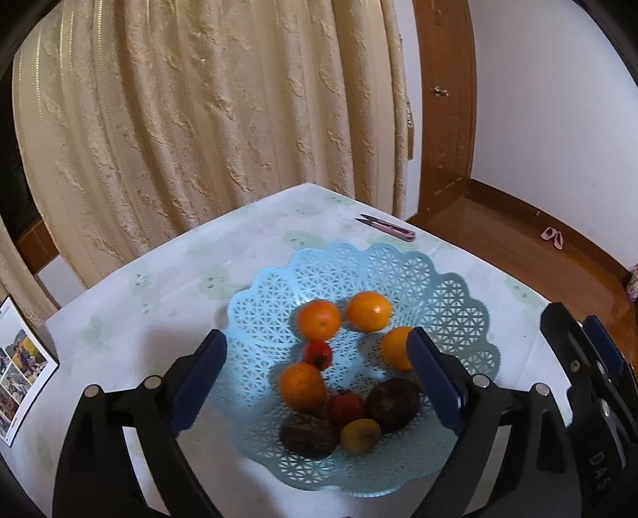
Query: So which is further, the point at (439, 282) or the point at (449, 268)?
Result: The point at (449, 268).
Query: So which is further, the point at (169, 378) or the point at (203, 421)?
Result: The point at (203, 421).
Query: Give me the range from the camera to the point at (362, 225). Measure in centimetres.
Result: 37 cm.
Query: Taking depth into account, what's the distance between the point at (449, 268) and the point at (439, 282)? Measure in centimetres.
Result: 9 cm.
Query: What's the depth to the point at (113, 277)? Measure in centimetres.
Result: 31 cm.
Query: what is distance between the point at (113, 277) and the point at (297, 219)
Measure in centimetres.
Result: 34 cm.
